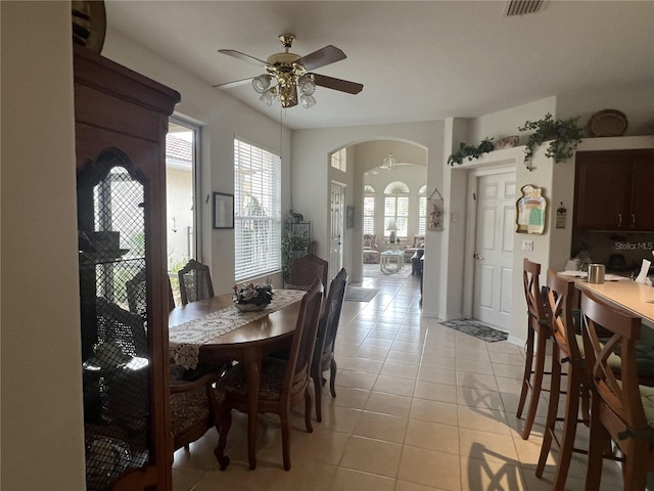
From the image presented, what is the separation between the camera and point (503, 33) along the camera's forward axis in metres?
2.81

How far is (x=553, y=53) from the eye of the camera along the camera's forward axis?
314cm

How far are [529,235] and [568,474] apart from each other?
2783mm

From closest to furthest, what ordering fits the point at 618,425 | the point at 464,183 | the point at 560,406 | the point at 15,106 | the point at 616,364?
the point at 15,106 → the point at 618,425 → the point at 616,364 → the point at 560,406 → the point at 464,183

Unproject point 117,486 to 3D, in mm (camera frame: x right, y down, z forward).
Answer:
(-596, 683, 1041)

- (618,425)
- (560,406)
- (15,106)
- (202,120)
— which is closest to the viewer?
(15,106)

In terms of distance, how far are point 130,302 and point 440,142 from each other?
201 inches

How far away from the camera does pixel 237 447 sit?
242cm

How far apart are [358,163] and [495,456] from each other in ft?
23.8

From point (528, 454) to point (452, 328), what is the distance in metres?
2.73

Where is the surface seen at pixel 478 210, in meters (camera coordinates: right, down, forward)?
(2.19, -0.51, 5.30)

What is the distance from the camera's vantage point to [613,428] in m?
1.50

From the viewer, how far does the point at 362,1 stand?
2.41 meters

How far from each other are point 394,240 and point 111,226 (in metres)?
12.5

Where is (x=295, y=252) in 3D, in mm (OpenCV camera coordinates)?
(-503, 107, 5926)

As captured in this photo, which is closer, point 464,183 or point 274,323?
point 274,323

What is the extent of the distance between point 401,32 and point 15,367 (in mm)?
3061

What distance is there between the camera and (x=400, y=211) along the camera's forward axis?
13.5 m

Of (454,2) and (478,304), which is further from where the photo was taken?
(478,304)

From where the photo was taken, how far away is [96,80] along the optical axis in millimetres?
879

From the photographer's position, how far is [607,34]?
281 centimetres

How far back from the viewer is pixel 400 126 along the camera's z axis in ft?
18.2

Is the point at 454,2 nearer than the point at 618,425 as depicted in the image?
No
